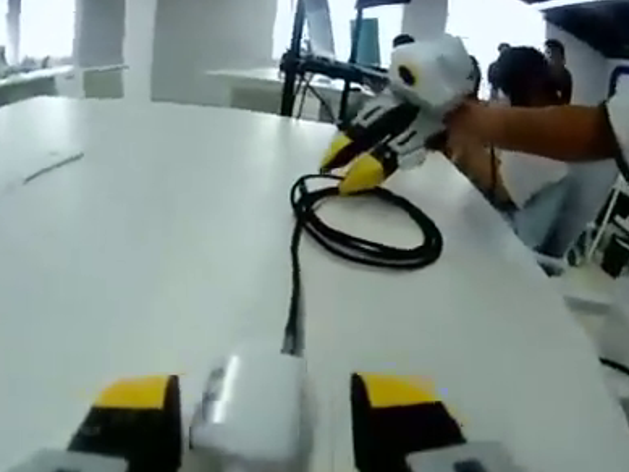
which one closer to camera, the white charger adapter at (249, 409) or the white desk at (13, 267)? That would be the white charger adapter.
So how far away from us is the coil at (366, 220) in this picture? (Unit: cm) Close to 33.8 centimetres.
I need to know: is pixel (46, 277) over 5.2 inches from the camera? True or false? True.
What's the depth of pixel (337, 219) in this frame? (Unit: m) 0.331 metres.
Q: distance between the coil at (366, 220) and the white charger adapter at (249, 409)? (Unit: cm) Roughly 25.7 centimetres in a straight line.
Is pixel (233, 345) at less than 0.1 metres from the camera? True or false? False.
